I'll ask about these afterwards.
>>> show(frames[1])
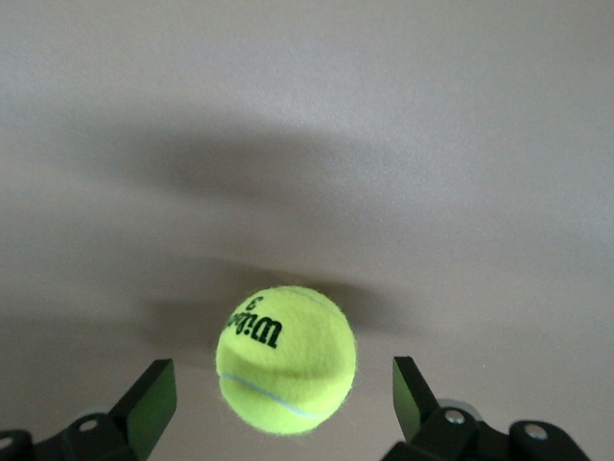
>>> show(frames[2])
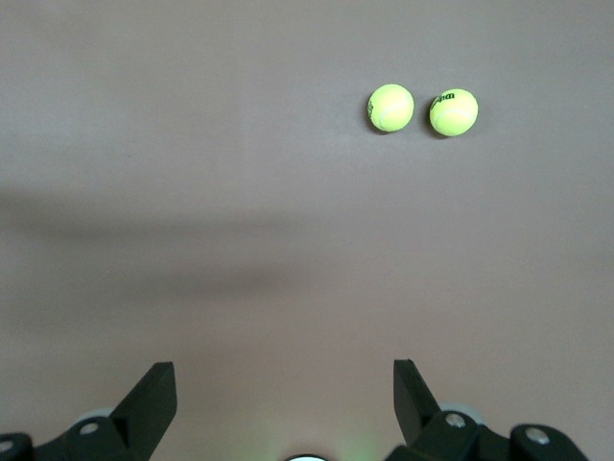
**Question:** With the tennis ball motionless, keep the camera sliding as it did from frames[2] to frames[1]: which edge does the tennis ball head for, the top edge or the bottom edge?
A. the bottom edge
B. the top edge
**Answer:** A

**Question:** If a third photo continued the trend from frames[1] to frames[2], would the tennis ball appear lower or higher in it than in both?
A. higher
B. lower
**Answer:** A

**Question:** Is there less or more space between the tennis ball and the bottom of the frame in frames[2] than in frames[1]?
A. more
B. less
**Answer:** A

